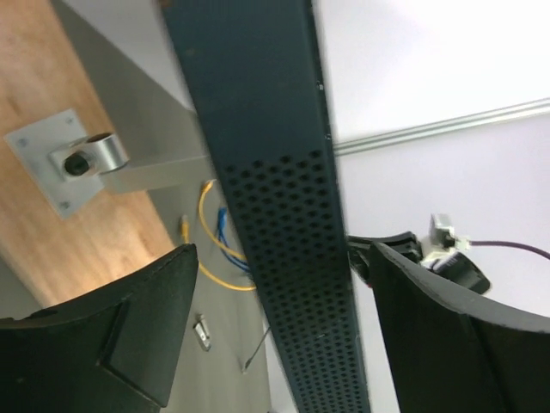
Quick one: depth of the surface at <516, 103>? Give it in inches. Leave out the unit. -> 35.4
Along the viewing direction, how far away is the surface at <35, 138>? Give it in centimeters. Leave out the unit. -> 34.7
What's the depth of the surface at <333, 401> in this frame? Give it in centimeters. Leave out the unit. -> 18.9
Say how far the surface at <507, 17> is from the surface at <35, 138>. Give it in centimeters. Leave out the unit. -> 76.1
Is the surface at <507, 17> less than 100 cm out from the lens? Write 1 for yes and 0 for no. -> 1
